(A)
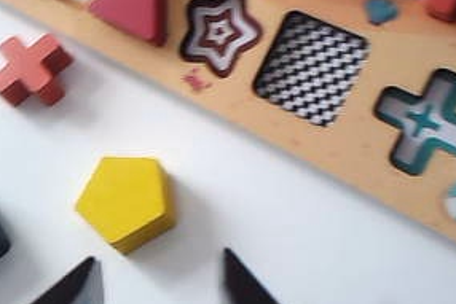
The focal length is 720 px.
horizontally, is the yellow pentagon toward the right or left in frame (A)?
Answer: left
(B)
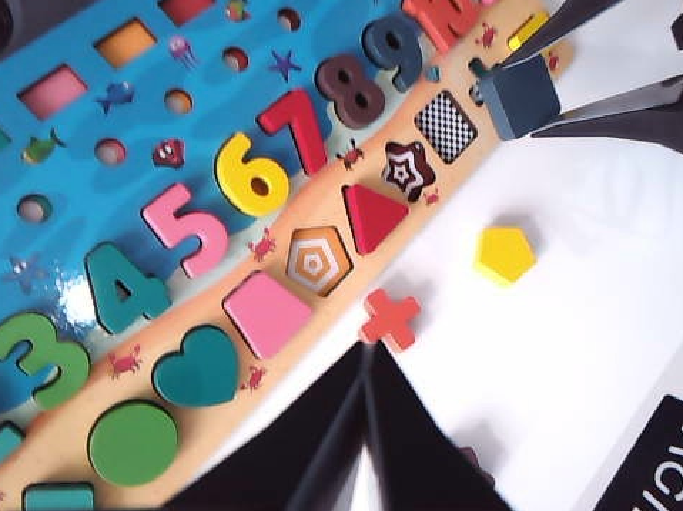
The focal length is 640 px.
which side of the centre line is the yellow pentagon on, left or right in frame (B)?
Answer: right
